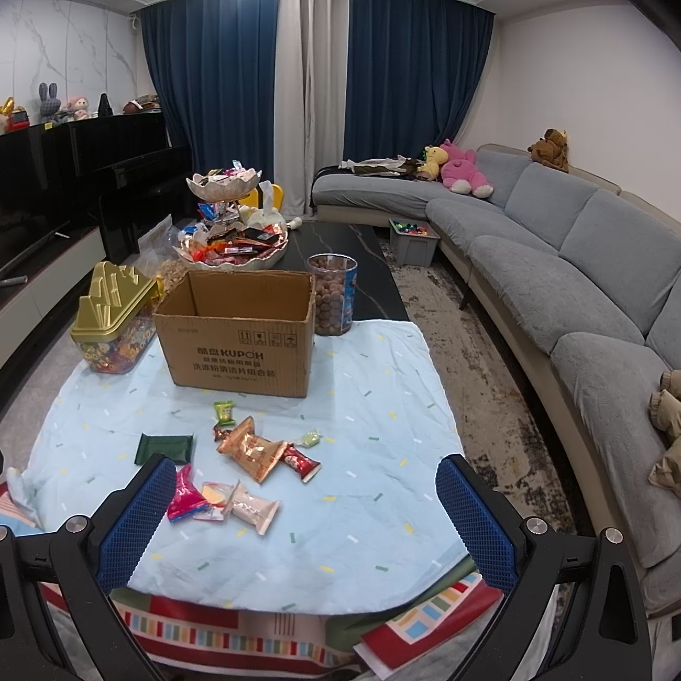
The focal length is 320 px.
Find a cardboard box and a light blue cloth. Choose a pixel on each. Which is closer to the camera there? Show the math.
Cardboard box: pixel (236, 332), depth ~ 43.5 cm
Light blue cloth: pixel (367, 549), depth ~ 33.1 cm
Compare the depths: 33.1 < 43.5
Closer to the camera: light blue cloth
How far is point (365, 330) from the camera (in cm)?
64.8
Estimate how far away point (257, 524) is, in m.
0.345
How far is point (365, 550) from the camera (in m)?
0.330
